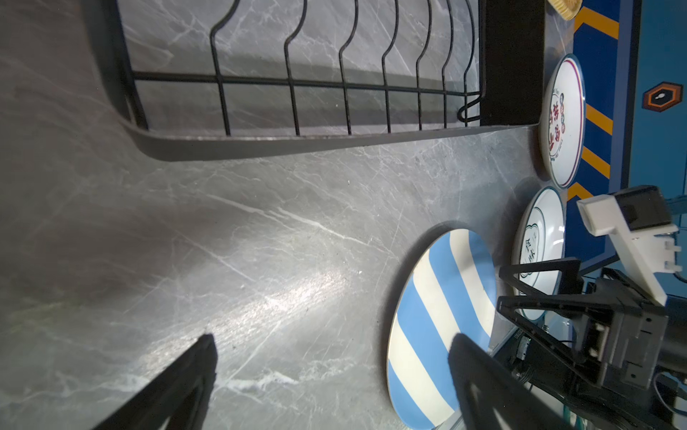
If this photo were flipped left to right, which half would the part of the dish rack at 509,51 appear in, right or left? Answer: Left
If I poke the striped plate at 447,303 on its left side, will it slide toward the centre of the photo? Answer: No
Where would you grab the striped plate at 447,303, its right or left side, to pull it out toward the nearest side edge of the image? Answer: Right
